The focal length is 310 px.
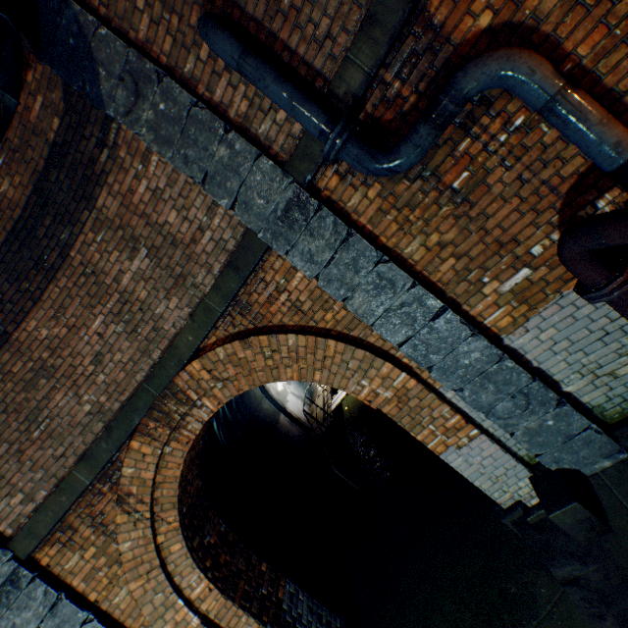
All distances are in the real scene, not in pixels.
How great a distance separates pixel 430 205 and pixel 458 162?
0.40 m

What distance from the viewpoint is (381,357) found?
3504 millimetres

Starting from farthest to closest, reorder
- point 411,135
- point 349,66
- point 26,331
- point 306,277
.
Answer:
point 26,331 > point 306,277 > point 349,66 > point 411,135

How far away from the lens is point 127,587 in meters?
3.96

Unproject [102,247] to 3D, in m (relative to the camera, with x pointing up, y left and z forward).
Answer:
(0.81, 2.59, 3.85)

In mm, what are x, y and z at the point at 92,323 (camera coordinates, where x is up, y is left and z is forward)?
(-119, 2827, 4012)

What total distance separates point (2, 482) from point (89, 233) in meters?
3.29

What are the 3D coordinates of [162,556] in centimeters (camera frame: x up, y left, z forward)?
(-312, 195, 403)

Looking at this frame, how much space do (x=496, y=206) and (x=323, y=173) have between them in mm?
1589

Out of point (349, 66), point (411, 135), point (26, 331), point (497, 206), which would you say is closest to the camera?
point (411, 135)

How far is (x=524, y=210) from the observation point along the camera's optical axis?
2.67m

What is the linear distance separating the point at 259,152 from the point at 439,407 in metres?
3.31

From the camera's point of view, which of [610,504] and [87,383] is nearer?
[610,504]

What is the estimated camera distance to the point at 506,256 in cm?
288

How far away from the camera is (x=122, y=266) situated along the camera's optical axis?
12.7ft

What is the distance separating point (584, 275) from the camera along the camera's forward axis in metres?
2.40

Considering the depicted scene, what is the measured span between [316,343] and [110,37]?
11.7 ft

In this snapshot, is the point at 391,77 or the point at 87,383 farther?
the point at 87,383

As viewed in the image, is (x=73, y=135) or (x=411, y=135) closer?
(x=411, y=135)

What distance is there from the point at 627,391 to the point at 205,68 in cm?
514

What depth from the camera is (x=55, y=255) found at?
393 centimetres

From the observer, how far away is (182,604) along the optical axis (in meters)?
3.92

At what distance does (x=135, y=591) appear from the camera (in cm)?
384
